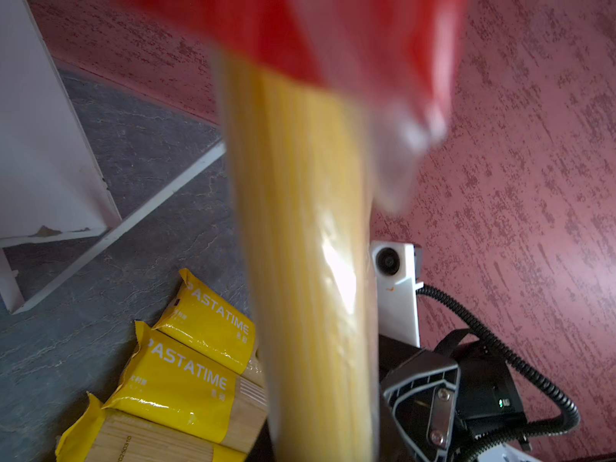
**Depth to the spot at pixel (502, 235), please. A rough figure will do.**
Around 52 cm

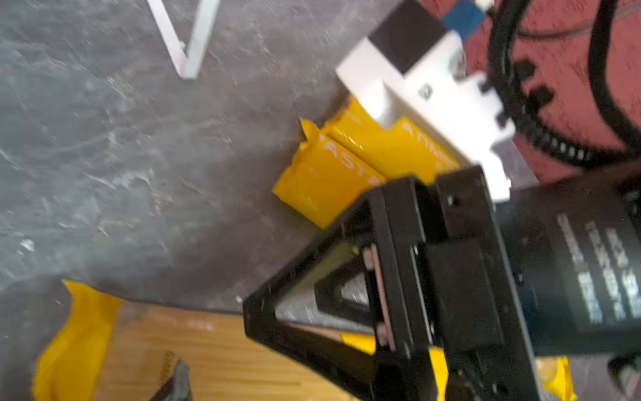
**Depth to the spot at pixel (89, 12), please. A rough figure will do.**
Around 26 cm

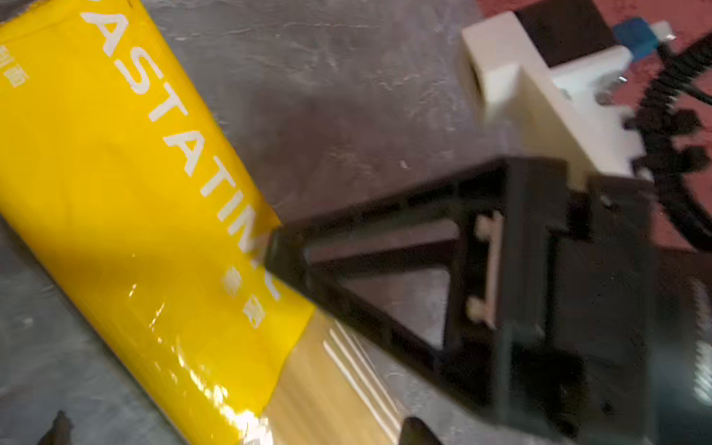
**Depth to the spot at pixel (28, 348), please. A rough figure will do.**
Around 13 cm

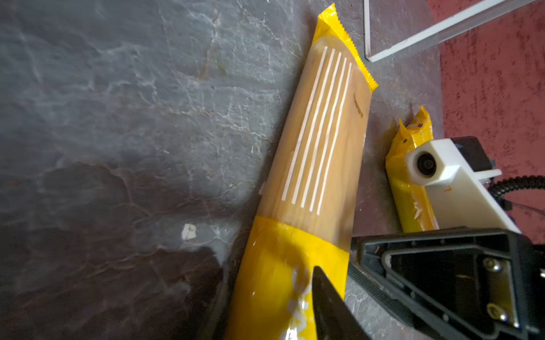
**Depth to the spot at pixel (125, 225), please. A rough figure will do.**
Around 7 cm

